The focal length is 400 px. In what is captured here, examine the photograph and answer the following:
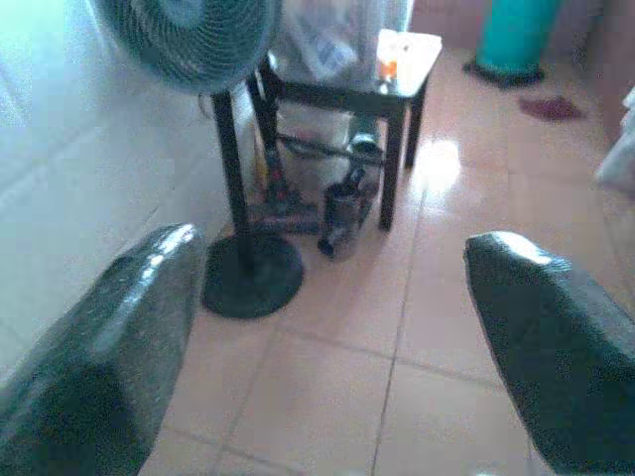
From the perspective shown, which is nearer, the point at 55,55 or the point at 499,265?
the point at 499,265

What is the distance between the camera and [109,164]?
2.328 ft

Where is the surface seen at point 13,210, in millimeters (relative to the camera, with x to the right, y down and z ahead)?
(-433, -33, 565)

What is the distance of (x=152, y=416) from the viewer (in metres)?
0.07

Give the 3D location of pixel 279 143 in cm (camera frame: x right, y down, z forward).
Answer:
(-11.3, -25.8, 114.1)

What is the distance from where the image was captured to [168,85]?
596 mm

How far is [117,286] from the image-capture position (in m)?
0.07

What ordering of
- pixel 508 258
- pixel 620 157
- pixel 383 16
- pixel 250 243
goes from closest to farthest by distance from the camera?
pixel 508 258 → pixel 383 16 → pixel 250 243 → pixel 620 157

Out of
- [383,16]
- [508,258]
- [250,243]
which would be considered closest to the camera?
[508,258]

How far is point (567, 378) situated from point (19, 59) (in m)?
0.69

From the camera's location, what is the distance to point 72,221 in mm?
662

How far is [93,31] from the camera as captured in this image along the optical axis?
62.4cm

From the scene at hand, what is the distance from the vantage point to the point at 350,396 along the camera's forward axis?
0.84 metres

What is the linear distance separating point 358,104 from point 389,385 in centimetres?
62.6

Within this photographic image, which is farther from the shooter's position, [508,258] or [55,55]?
[55,55]

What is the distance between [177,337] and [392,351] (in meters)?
0.88

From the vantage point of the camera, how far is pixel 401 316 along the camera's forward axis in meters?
0.96

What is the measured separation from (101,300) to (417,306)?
96.7cm

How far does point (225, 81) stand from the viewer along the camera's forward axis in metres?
0.58

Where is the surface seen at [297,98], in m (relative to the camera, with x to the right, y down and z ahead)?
(-0.053, -0.326, 0.965)

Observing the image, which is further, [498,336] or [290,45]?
[290,45]

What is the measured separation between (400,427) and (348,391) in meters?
0.12

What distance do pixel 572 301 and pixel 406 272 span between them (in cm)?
101.3
